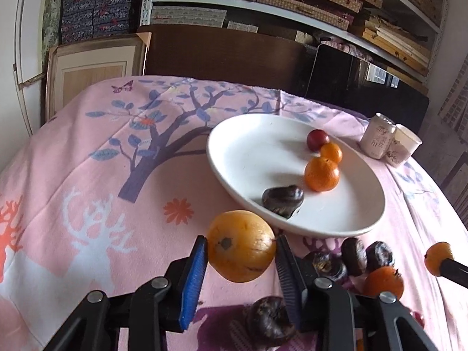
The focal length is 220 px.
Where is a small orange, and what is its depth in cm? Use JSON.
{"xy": [321, 173], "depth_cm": 25.4}
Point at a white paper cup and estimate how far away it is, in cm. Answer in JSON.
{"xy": [404, 143], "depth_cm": 36.5}
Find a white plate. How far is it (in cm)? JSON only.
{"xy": [256, 153], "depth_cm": 31.4}
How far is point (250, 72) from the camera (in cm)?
102.6
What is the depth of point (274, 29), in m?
0.97
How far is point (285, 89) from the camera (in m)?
1.09
